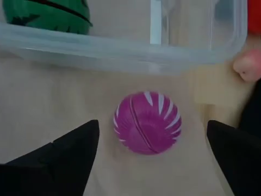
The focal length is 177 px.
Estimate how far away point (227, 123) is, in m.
0.19
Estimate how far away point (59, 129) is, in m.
0.15
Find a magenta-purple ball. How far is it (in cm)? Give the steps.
Pixel: (148, 122)
Endpoints: (113, 123), (181, 123)
Span in pixels = 181 - 113 = 68 px
Physical span ≈ 5.5 cm
Distance from the camera = focal length × physical span / span in pixels = 177 × 5.5 / 68 = 14.3 cm
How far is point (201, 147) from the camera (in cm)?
17.9
